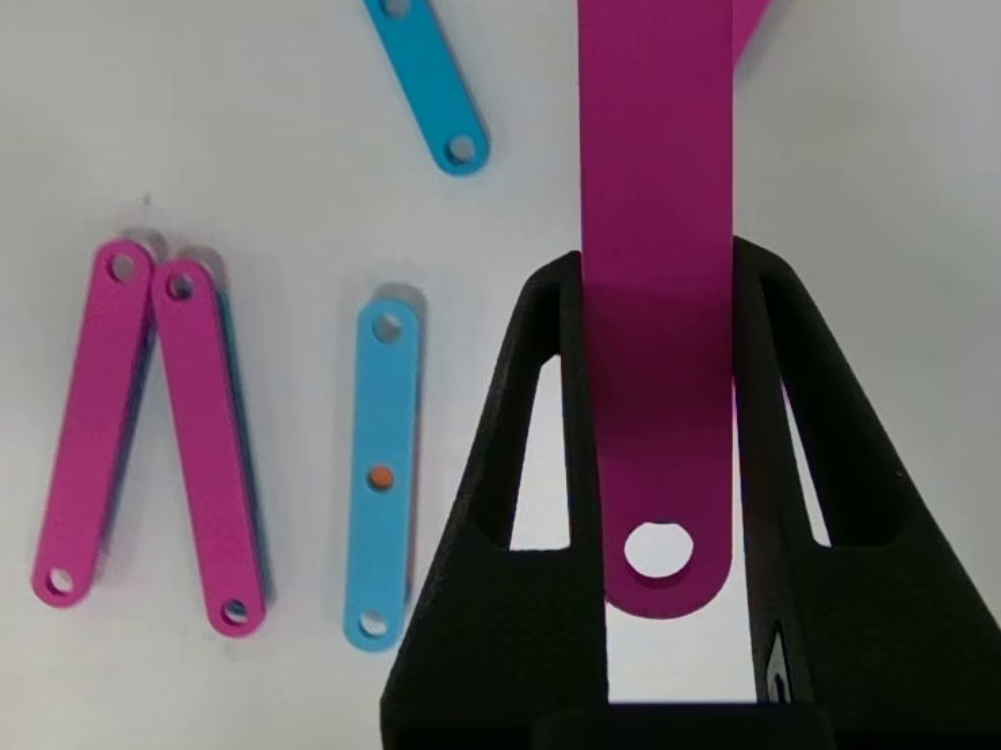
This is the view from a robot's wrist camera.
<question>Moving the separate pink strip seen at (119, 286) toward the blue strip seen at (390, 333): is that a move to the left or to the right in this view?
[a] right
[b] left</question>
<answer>a</answer>
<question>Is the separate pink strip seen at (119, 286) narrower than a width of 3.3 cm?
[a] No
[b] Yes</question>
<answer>b</answer>
